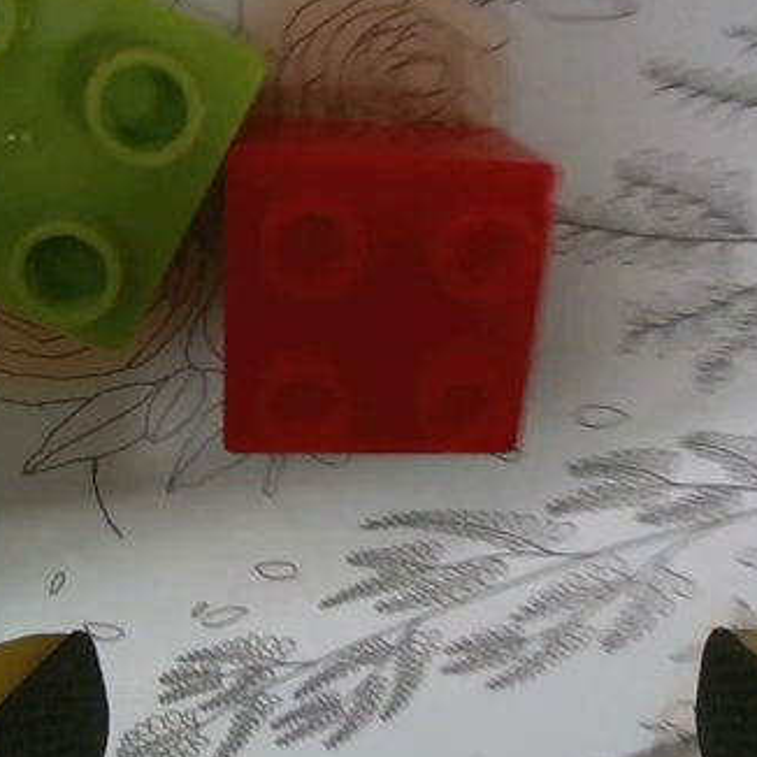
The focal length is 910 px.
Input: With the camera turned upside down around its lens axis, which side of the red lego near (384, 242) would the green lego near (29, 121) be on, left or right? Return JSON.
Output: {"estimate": "right"}
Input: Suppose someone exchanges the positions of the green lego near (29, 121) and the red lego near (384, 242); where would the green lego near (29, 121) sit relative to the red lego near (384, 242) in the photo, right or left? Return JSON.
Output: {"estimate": "right"}
